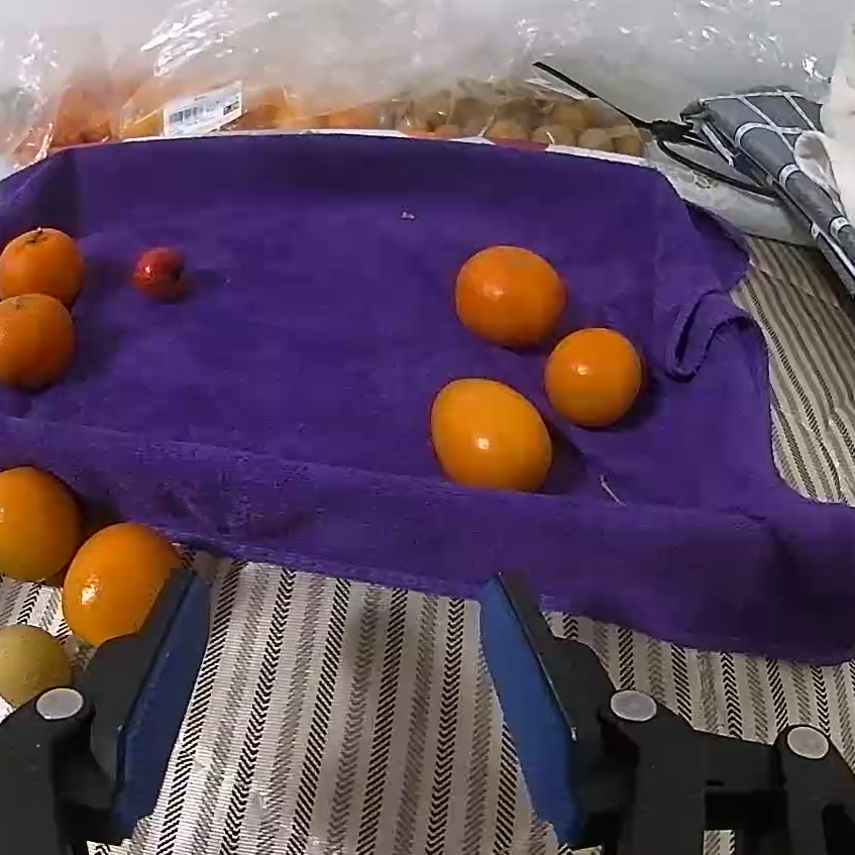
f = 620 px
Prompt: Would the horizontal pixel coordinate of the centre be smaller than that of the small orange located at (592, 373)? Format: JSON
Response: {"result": "yes"}

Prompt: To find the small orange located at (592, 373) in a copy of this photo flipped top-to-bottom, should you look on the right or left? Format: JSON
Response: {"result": "right"}

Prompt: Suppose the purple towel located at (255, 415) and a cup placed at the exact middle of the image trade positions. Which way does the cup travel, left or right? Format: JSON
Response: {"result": "left"}

